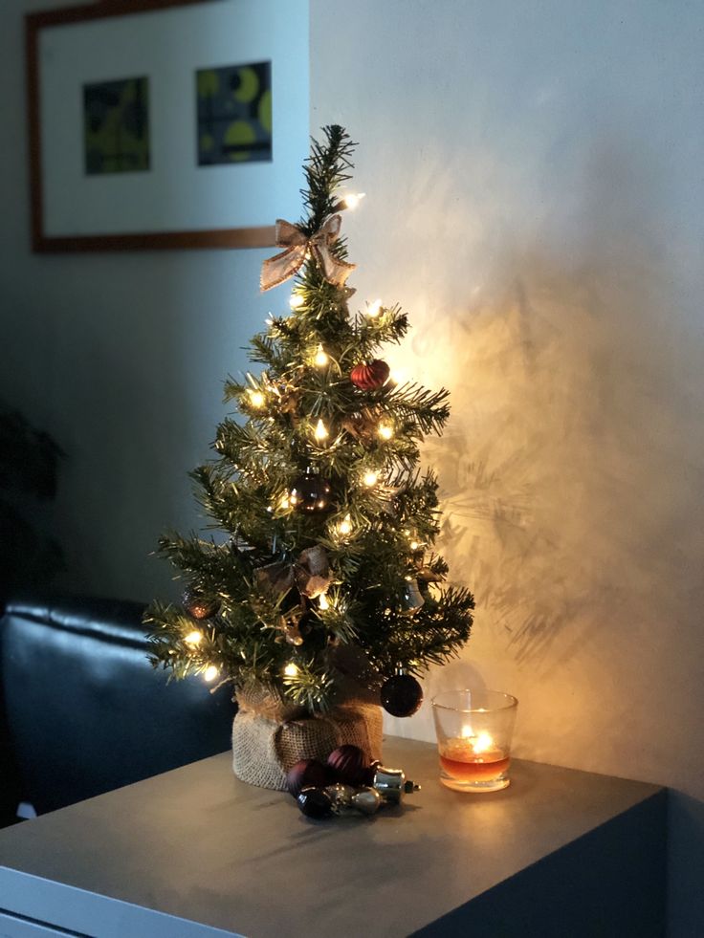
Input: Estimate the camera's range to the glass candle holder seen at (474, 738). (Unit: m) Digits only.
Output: 1.72
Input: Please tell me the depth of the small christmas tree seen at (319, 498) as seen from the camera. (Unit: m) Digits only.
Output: 1.66
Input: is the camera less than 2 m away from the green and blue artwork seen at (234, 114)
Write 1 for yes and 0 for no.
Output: 0
